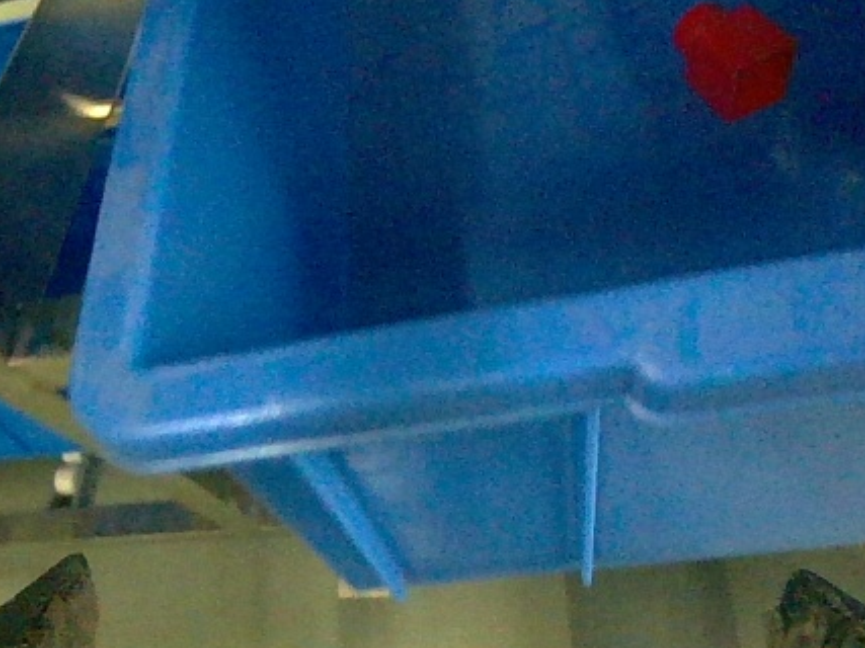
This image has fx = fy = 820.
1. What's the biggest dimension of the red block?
~0.062 m
